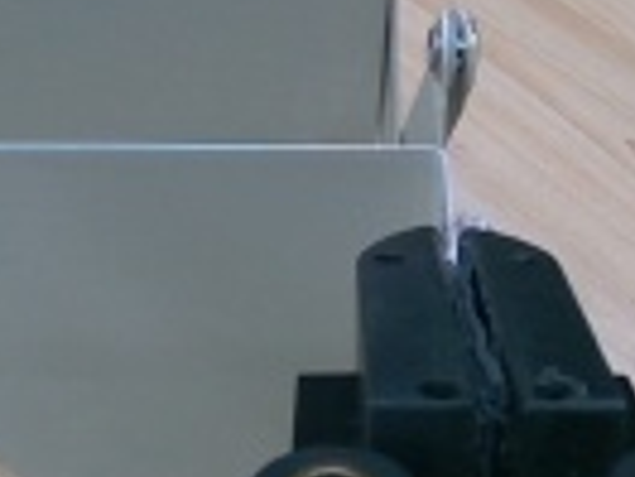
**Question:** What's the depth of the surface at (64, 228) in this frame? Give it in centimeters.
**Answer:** The depth of the surface at (64, 228) is 12.9 centimeters.

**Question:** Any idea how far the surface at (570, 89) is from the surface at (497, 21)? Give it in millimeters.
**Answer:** Measured point to point, the surface at (570, 89) and the surface at (497, 21) are 45 millimeters apart.

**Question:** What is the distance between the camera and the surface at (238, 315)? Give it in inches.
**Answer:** Along the camera's viewing axis, the surface at (238, 315) is 5.7 inches out.

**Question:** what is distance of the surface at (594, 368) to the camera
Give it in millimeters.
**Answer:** The camera is separated from the surface at (594, 368) by 81 millimeters.

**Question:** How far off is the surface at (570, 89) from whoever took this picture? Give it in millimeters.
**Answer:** Along the camera's viewing axis, the surface at (570, 89) is 375 millimeters out.

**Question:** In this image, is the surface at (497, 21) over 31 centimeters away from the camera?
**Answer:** Yes

